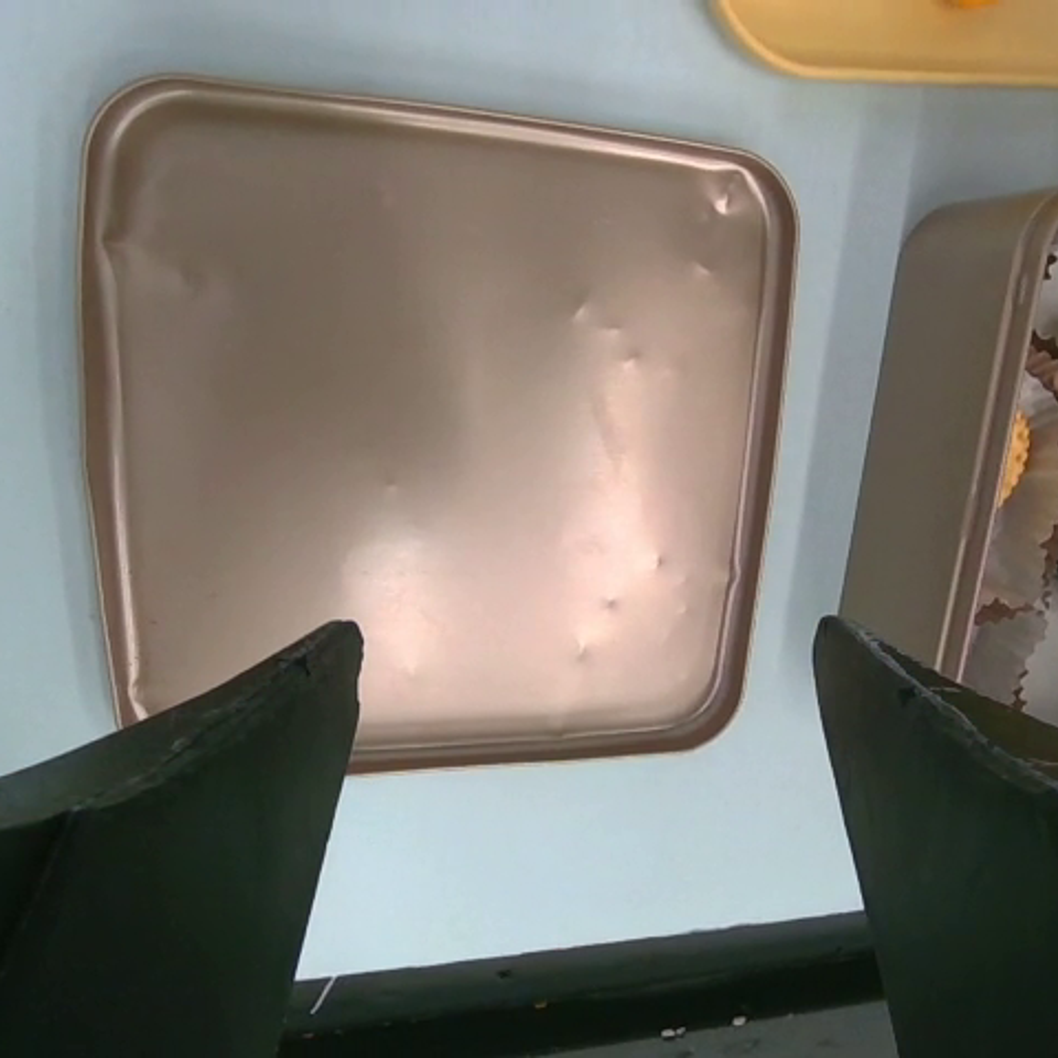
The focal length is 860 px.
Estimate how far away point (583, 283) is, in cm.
24.5
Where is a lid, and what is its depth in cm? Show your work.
Pixel: (413, 397)
Edge pixels: (83, 403), (771, 483)
Size in pixels = sqrt((771 - 83)^2 + (483 - 403)^2) = 693 px
Actual size ≈ 19.6 cm
Distance = focal length * actual size / size in pixels = 860 * 19.6 / 693 = 24.3 cm
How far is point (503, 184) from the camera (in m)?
0.233
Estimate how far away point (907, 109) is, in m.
0.261
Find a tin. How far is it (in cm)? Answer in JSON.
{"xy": [953, 397], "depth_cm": 24.7}
